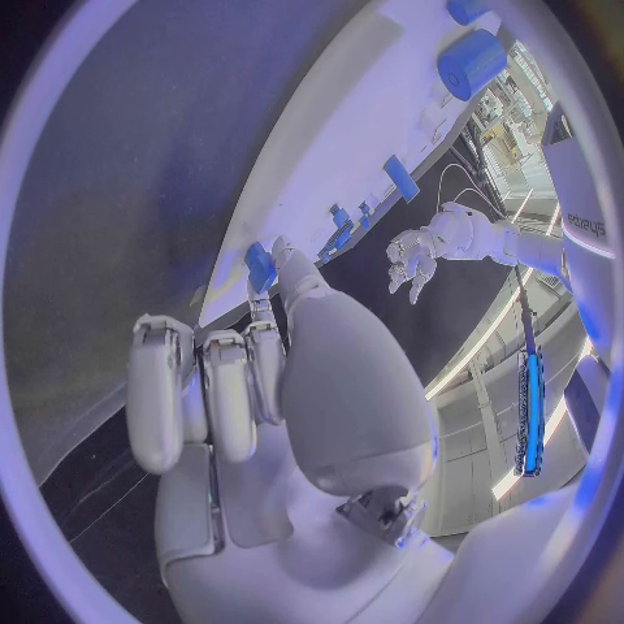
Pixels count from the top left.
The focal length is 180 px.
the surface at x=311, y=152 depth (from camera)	0.07 m
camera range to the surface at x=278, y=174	0.07 m
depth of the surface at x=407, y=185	0.13 m
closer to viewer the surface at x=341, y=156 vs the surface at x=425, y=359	the surface at x=341, y=156
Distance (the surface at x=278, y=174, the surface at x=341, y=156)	0.04 m
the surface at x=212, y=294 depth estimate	0.13 m
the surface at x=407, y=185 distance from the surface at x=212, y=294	0.19 m
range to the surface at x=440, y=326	1.11 m
